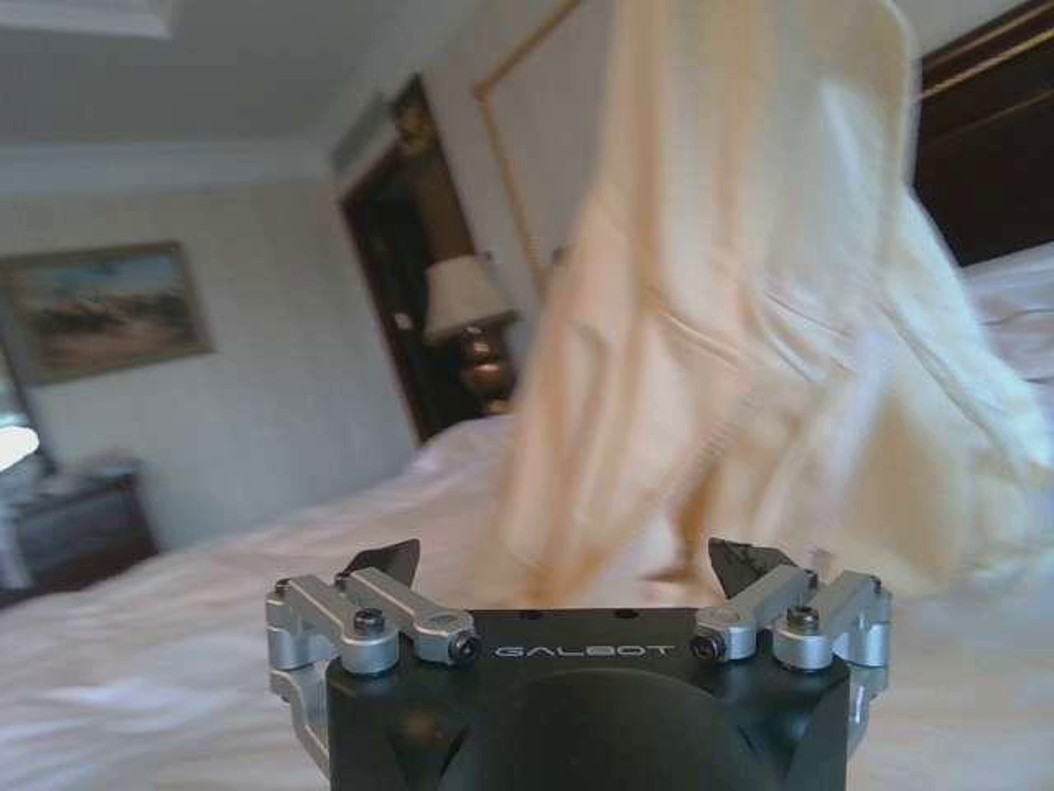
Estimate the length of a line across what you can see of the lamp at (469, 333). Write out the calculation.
True span ~ 58.1 cm
Edges: (469, 256), (469, 388)
Span in the image = 388 - 256 = 132 px
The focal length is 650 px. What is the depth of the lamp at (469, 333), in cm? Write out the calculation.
Depth = focal length * true span / span in the image = 650 * 58.1 / 132 = 286.1 cm
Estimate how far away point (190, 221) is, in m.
3.497
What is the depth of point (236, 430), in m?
3.479
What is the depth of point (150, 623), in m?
0.825
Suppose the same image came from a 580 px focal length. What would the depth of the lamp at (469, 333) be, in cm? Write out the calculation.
Depth = focal length * true span / span in the image = 580 * 58.1 / 132 = 255.3 cm
